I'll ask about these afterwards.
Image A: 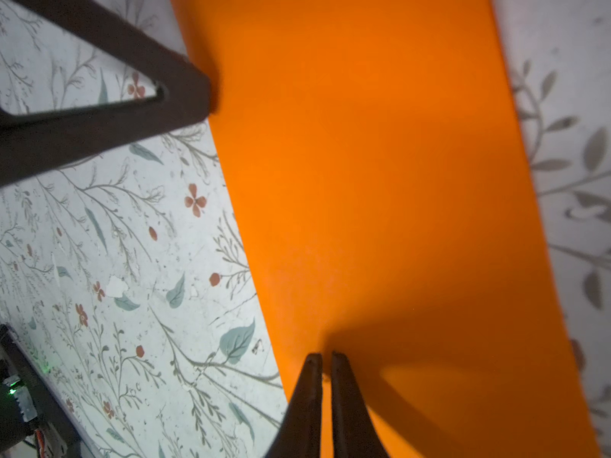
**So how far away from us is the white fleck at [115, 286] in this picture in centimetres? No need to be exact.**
~18 cm

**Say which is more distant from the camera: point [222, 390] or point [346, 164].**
Point [222, 390]

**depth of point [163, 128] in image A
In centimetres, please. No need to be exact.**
~9 cm

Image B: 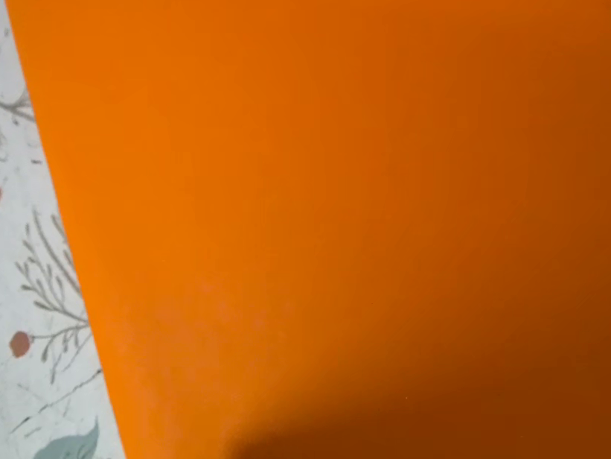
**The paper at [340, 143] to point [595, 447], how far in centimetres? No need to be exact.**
~5 cm

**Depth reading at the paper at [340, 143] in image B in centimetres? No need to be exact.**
~8 cm

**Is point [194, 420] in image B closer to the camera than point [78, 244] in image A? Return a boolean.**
True

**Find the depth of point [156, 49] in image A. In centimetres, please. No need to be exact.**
~8 cm

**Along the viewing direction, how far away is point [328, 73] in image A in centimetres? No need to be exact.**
~7 cm

